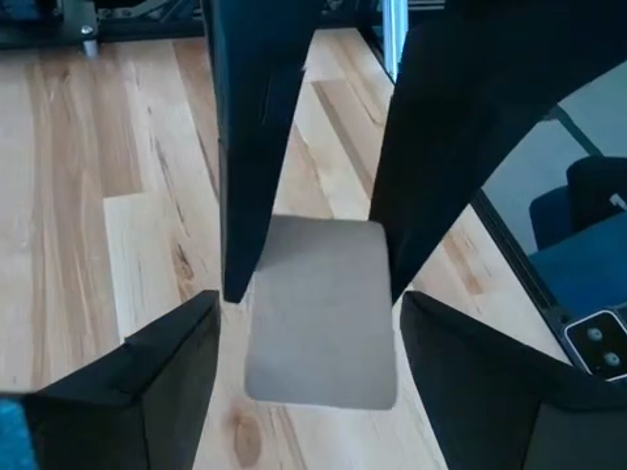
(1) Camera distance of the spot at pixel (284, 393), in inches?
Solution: 3.5 inches
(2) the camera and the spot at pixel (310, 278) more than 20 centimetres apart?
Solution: No
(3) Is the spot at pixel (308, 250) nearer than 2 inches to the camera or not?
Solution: No
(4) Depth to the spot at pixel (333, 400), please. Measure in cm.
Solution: 8.9 centimetres
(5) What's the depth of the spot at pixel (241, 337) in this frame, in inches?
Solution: 11.5 inches
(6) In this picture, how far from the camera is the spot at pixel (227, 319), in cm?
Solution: 29.7 centimetres
